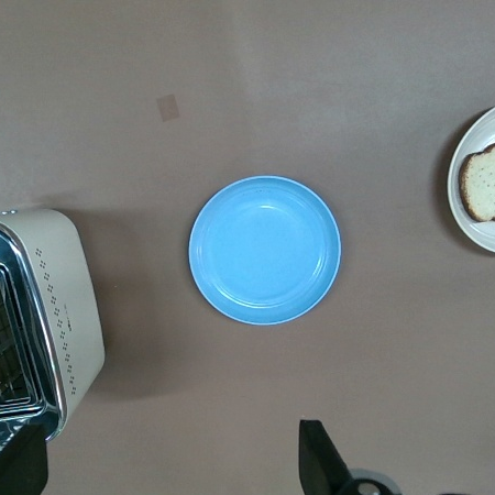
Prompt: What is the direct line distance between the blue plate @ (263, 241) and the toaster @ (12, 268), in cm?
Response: 31.4cm

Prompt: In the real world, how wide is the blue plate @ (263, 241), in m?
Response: 0.199m

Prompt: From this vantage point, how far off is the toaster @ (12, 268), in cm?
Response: 41.3cm

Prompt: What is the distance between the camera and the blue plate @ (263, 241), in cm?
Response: 57.5cm

